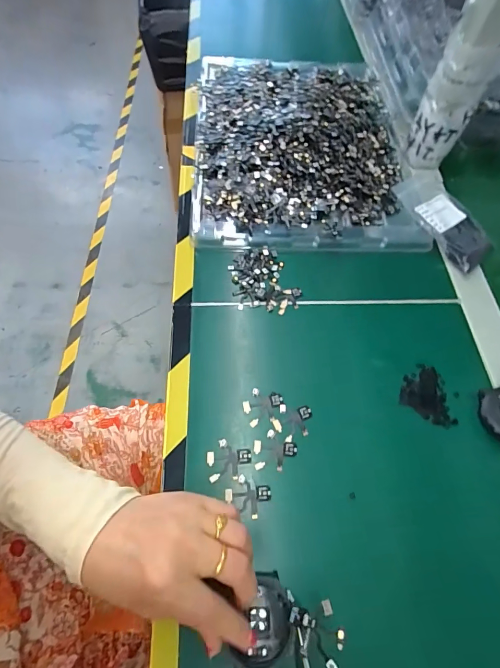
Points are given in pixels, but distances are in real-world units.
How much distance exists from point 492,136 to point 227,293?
1.558ft

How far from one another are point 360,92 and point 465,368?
44.7 centimetres

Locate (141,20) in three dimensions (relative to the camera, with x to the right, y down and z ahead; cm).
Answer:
(-30.9, -89.5, 102.3)

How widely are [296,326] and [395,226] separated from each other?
182 mm

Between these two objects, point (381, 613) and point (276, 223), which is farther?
point (276, 223)

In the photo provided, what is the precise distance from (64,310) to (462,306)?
1.192 metres

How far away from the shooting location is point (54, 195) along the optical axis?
5.111 ft

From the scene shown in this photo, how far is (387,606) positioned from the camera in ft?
1.018

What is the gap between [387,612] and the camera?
0.312 m

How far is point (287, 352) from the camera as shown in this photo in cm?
34.1

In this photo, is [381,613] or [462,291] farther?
[462,291]

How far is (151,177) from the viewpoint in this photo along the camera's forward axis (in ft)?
5.329

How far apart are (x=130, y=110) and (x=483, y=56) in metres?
2.032

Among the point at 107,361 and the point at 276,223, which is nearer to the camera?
the point at 276,223

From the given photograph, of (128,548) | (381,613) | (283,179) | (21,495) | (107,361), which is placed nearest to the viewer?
(128,548)

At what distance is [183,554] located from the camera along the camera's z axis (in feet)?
0.696

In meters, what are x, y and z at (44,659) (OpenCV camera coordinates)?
(-0.167, 0.264, 0.291)

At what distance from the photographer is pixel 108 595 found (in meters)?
0.212

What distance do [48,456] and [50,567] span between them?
0.390 feet

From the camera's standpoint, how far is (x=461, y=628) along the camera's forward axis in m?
0.294

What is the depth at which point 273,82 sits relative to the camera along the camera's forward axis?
533 millimetres

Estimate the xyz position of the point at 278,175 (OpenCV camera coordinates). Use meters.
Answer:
(0.035, -0.189, 0.428)

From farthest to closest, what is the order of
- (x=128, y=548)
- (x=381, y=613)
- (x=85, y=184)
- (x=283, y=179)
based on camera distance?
(x=85, y=184) → (x=283, y=179) → (x=381, y=613) → (x=128, y=548)
